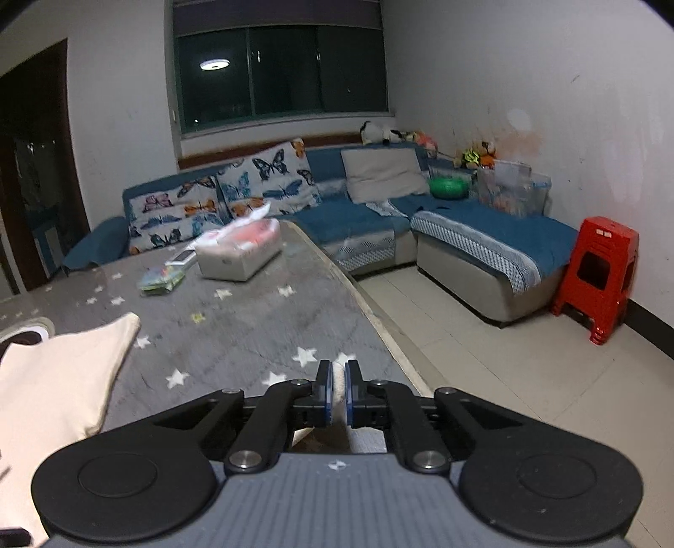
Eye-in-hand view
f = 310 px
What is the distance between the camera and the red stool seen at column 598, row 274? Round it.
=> 107 cm
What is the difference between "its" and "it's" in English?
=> "Its" shows possession, while "it's" is short for "it is" or "it has".
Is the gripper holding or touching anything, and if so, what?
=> Something pale, possibly cloth
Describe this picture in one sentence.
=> A black gripper reaches over a grey table with a star pattern in a living room, with a blue sofa and butterfly-print cushions under a dark window.
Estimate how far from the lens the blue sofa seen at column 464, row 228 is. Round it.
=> 144 cm
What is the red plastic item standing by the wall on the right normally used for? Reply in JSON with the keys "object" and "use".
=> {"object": "stool", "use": "sitting on"}
